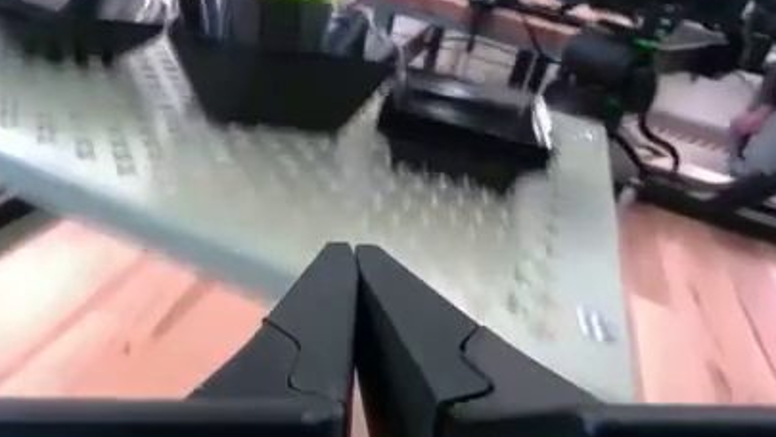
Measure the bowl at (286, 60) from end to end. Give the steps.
True span ≈ 8.3 cm
Endpoints: (174, 47), (382, 80)
Apparent span = √((382 - 174)² + (80 - 47)²) = 211 px
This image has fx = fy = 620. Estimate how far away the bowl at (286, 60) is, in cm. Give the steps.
Depth = focal length · true span / apparent span = 620 · 8.3 / 211 = 24.4 cm
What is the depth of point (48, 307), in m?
0.359
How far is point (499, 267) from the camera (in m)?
0.193
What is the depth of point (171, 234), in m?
0.179
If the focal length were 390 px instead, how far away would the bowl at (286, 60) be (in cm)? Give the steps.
Depth = focal length · true span / apparent span = 390 · 8.3 / 211 = 15.3 cm
